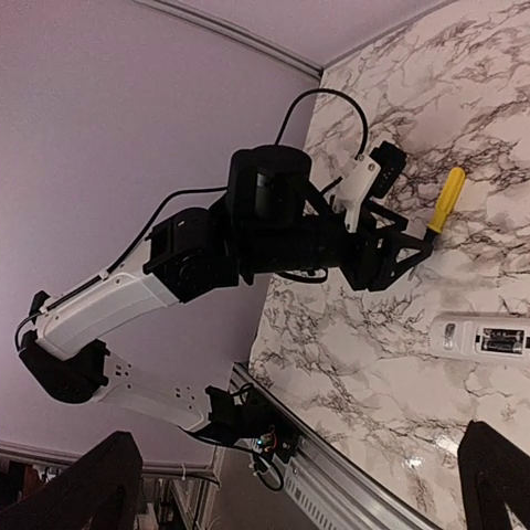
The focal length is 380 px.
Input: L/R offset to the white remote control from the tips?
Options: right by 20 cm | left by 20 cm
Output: right by 20 cm
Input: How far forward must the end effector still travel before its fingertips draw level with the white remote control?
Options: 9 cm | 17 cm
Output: 17 cm
